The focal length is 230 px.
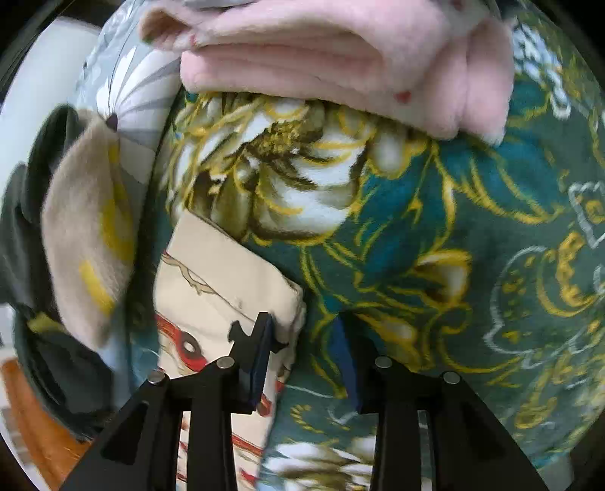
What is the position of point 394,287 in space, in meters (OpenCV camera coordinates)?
(0.043, 0.013, 0.103)

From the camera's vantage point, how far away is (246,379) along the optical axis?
7.1 cm

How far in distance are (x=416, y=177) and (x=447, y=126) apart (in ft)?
0.10

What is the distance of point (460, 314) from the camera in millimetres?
92

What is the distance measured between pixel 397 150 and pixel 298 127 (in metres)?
0.05

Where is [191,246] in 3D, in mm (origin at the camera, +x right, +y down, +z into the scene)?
(-72, -8, 137)

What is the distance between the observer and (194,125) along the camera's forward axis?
140 millimetres

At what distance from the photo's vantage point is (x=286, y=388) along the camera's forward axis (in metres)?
0.13

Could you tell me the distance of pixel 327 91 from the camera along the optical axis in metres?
0.09

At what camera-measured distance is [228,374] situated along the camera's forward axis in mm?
70

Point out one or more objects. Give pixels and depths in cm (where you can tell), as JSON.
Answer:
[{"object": "trouser hem", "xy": [223, 276], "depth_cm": 13.0}, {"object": "folded pink fleece", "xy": [340, 57]}]

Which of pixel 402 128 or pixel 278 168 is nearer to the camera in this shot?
pixel 402 128

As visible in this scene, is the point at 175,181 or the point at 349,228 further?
the point at 175,181

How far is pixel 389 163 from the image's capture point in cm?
9.9

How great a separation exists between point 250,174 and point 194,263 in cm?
6.6

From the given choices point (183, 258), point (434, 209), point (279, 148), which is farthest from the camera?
point (183, 258)

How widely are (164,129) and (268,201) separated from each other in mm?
134

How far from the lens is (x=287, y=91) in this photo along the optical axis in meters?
0.10
